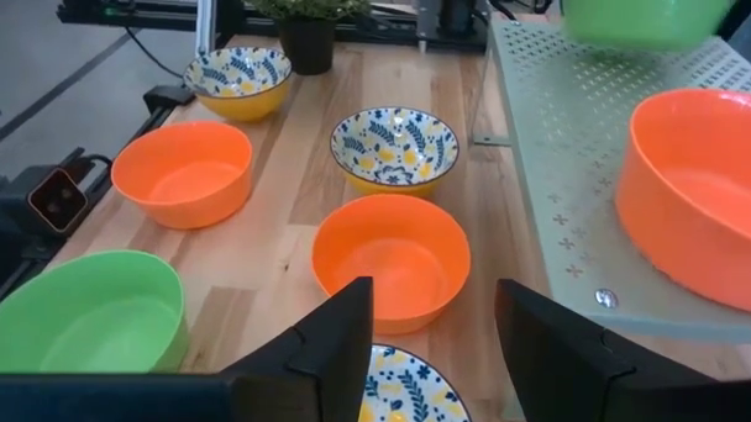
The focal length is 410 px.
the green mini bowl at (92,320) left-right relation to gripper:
left
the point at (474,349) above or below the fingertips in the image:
below
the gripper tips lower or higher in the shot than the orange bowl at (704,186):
lower
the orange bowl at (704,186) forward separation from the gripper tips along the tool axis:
0.10 m
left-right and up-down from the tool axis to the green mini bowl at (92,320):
0.23 m left; 0.11 m down
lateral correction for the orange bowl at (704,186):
right
